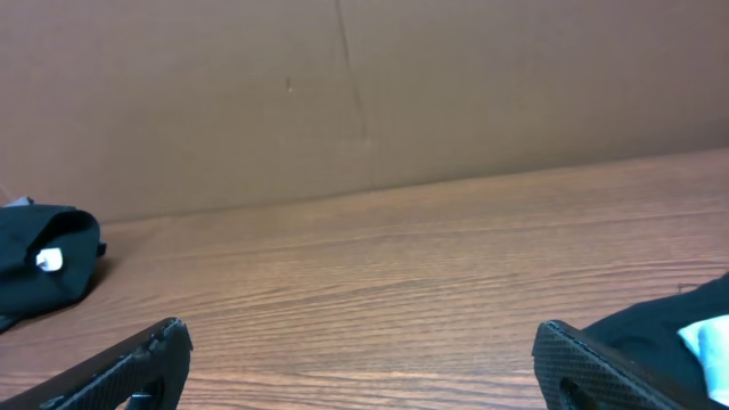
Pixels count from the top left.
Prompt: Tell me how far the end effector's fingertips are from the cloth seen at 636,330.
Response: 296 millimeters

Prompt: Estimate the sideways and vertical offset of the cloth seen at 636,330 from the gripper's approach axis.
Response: 214 millimeters right, 139 millimeters down

